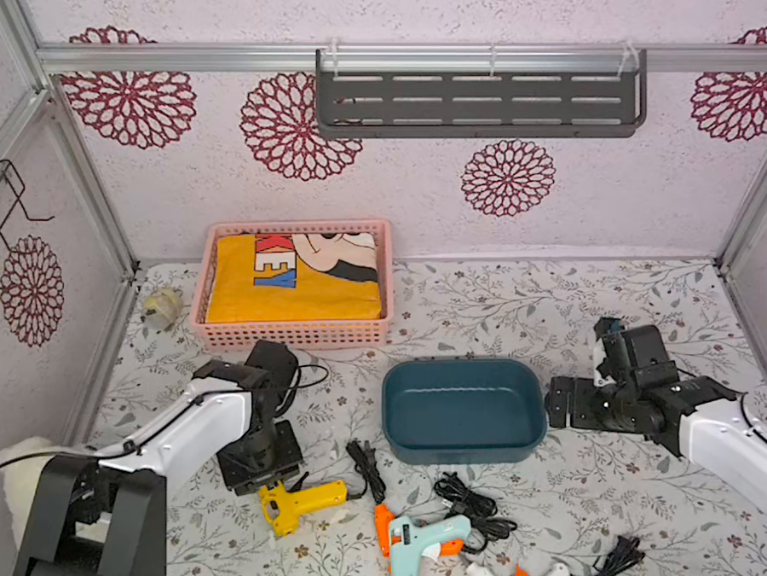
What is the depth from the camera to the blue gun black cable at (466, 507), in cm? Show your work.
Opposite edges: (439, 475), (493, 539)
Real size ≈ 11.6 cm
Apparent size = √((493 - 439)² + (539 - 475)²) = 84 px
Focal length ≈ 630 px
Depth = focal length × real size / apparent size = 630 × 11.6 / 84 = 87.0 cm
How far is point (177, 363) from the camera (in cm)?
109.4
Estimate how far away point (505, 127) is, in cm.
95.8
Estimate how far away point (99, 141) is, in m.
1.075
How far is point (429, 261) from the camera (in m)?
1.251
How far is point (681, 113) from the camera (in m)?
1.055
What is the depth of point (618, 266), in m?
1.241
